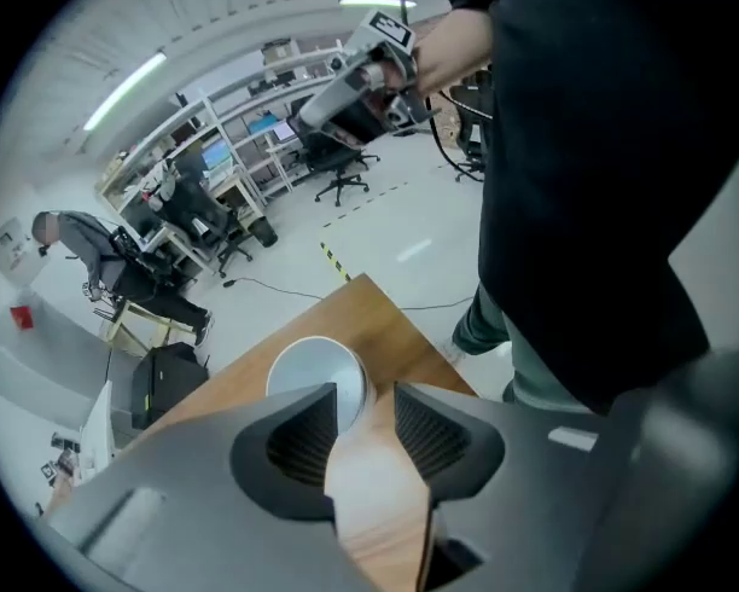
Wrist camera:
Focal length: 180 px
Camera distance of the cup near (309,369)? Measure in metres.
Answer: 0.15
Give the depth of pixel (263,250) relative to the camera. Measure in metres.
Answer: 1.71
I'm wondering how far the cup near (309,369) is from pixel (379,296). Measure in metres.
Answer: 0.14
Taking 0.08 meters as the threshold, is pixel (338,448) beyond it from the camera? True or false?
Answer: True
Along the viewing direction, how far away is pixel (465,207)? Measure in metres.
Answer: 1.44
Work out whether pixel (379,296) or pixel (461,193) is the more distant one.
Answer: pixel (461,193)
